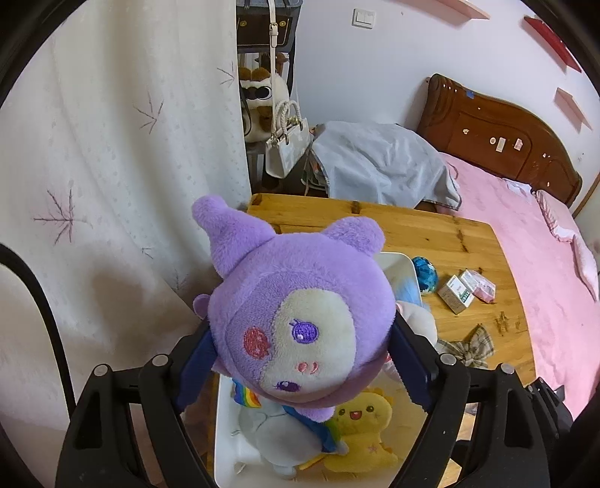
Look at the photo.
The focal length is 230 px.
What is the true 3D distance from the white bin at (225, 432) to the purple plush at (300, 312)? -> Approximately 22.0 centimeters.
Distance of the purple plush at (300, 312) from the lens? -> Depth: 8.2 centimeters.
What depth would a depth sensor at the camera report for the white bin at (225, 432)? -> 18.6 centimeters.
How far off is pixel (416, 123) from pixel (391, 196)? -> It's about 50.0 centimeters.
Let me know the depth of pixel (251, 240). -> Its depth is about 9.3 centimeters.
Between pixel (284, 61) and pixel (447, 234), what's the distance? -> Straight line: 62.7 centimeters.
